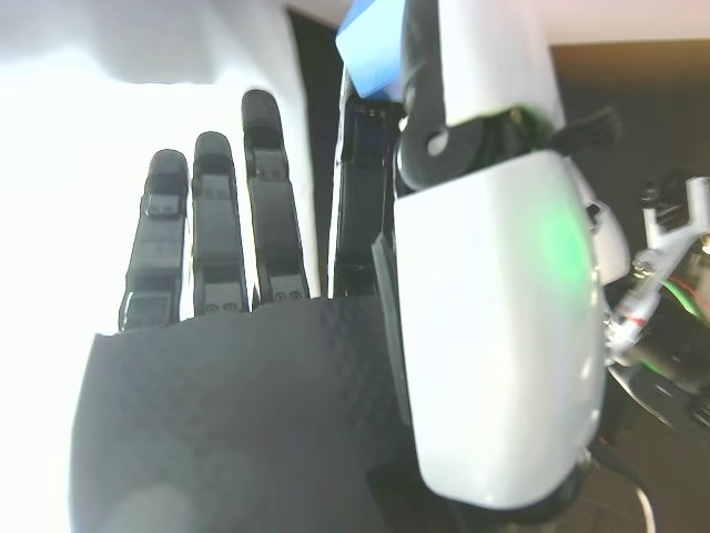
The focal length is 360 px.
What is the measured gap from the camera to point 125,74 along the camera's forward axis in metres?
0.292

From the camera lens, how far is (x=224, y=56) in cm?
36.4

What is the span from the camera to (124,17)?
0.959ft

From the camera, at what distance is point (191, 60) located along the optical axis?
1.107 ft

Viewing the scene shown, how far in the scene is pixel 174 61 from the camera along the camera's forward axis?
0.325 metres

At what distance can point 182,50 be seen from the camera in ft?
1.082

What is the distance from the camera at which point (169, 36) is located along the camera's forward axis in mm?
321
